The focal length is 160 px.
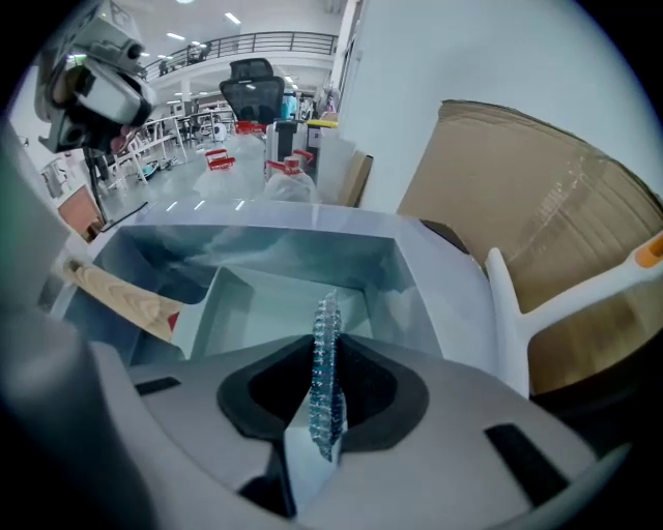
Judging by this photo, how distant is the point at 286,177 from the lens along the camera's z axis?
575mm

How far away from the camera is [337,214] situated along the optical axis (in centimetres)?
16.6

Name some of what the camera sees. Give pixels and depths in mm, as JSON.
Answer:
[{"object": "scrubber", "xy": [324, 362], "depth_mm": 90}]

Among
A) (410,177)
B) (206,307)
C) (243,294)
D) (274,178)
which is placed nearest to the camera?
(206,307)

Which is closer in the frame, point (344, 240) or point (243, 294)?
point (344, 240)

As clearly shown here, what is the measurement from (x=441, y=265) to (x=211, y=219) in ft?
0.78

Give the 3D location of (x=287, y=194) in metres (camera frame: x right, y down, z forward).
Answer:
(-0.174, -0.266, 0.592)

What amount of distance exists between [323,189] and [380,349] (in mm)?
976

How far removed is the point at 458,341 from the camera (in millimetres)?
89

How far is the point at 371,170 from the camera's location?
2.072ft

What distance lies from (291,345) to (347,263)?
112mm

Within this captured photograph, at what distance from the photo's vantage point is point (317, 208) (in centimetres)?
16.8

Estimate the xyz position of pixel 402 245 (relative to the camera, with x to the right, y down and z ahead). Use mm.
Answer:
(73, -14, 151)

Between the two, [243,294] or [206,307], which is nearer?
[206,307]

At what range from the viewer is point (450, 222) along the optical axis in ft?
0.74

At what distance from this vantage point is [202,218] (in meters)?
0.13

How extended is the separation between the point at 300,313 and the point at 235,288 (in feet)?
0.31

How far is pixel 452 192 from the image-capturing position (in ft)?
0.72
